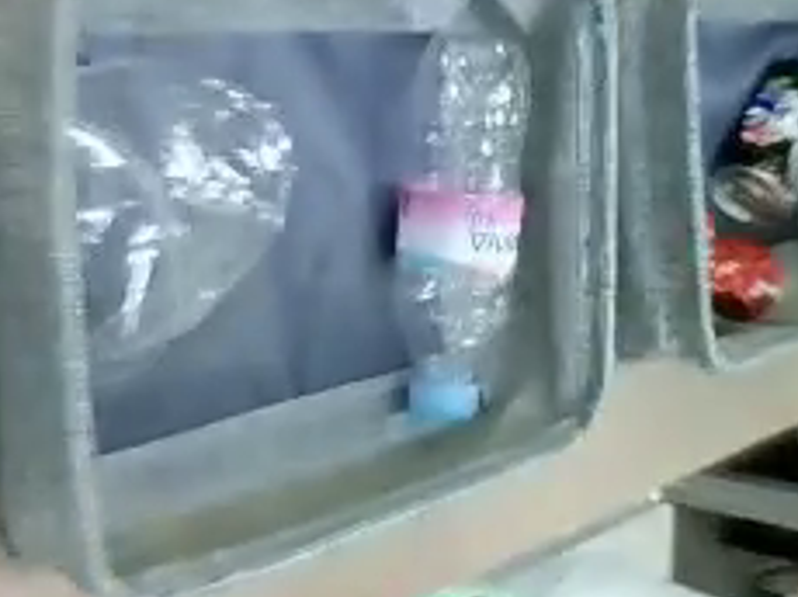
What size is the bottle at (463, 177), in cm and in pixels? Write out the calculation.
Real size ≈ 18.4 cm
Endpoints: (444, 426), (474, 35)
Size in the image = √((474 − 444)² + (426 − 35)²) = 392 px
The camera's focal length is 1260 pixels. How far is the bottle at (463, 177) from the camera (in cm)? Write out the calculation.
Depth = focal length × real size / size in the image = 1260 × 18.4 / 392 = 59.1 cm
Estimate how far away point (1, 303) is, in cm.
36.7
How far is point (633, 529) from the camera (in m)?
1.025
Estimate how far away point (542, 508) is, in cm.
69.3
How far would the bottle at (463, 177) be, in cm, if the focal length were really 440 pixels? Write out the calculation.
Depth = focal length × real size / size in the image = 440 × 18.4 / 392 = 20.7 cm
